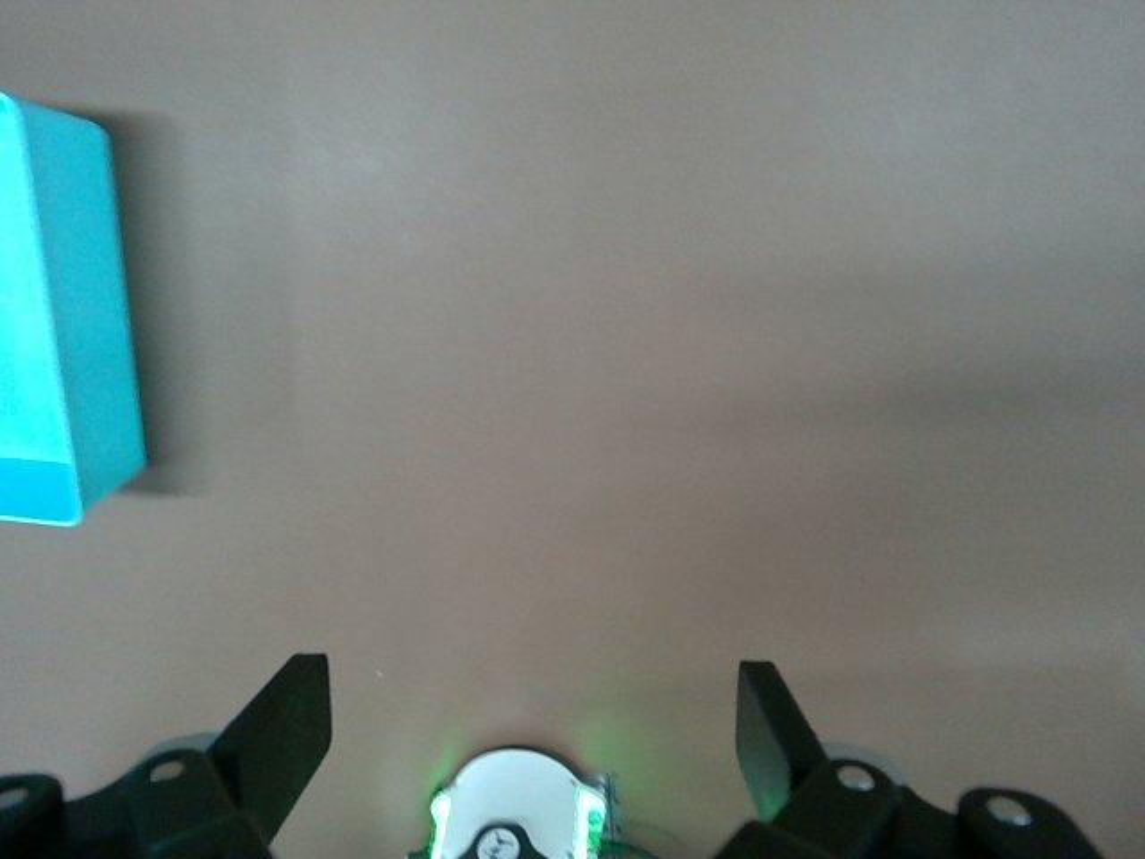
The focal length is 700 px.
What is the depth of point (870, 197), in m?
0.555
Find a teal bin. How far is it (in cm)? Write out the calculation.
Position in the image: (68, 389)
Opposite edges: (72, 117), (72, 523)
Span in pixels = 523 − 117 = 406 px
True span ≈ 31.6 cm
Distance = focal length × true span / span in pixels = 700 × 31.6 / 406 = 54.5 cm
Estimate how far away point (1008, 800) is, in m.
0.097
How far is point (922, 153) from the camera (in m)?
0.543
